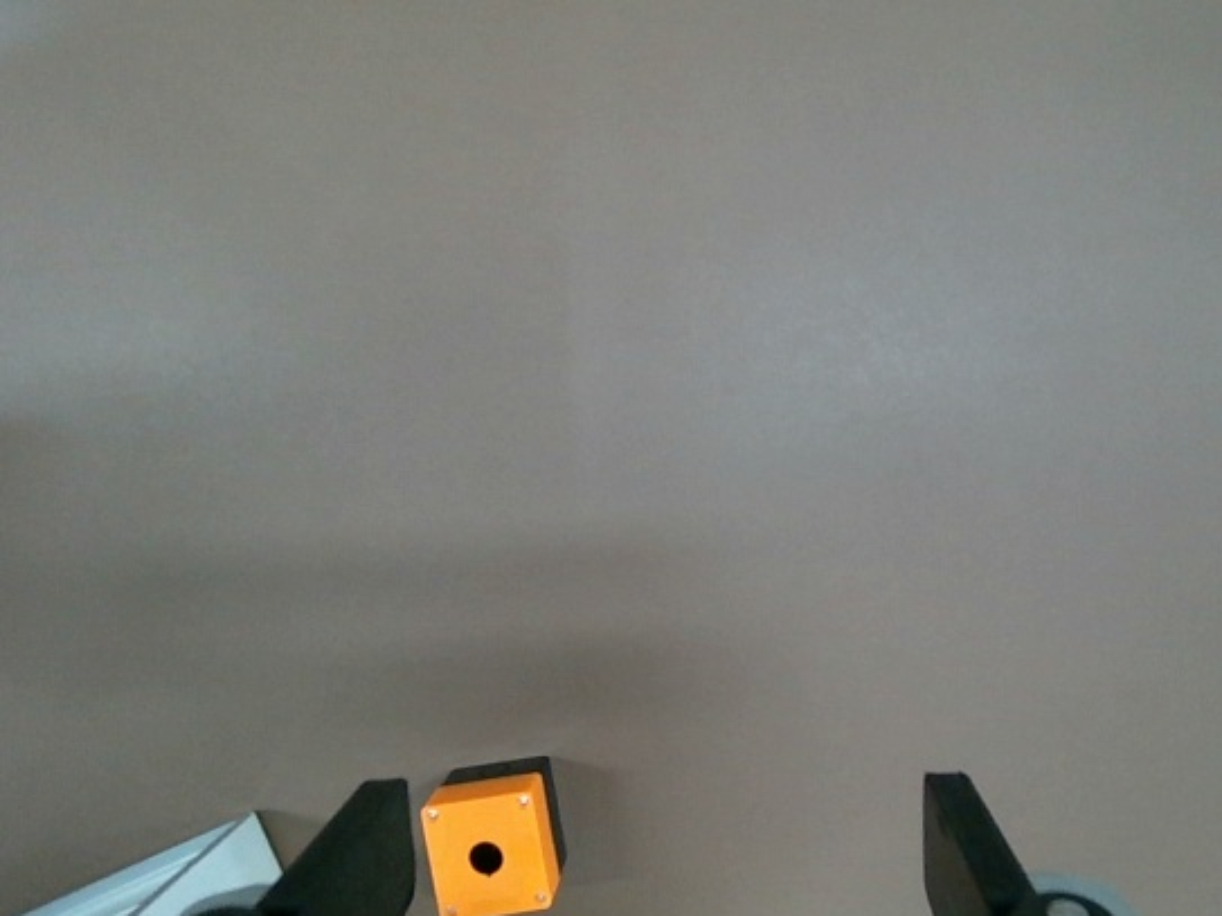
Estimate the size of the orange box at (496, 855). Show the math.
True size ≈ 9.7 cm
Opposite edges: (481, 765), (506, 914)
Apparent size = √((506 - 481)² + (914 - 765)²) = 151 px
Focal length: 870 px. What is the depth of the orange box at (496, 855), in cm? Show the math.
Depth = focal length · true size / apparent size = 870 · 9.7 / 151 = 55.9 cm
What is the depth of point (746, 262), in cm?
58.8
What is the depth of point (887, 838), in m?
0.611
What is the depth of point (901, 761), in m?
0.608
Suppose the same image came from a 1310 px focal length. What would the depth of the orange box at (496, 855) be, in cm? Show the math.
Depth = focal length · true size / apparent size = 1310 · 9.7 / 151 = 84.2 cm
